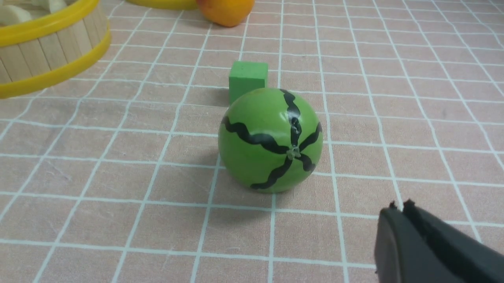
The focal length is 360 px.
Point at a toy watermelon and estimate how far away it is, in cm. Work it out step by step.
Pixel: (270, 130)
Edge pixels: (218, 137), (322, 143)
Apparent span = sqrt((322 - 218)^2 + (143 - 137)^2) = 104 px
Actual span: about 7.2 cm
Depth = focal length * actual span / apparent span = 360 * 7.2 / 104 = 24.9 cm
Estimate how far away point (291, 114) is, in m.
0.234
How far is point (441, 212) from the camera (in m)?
0.271
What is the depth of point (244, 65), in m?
0.357
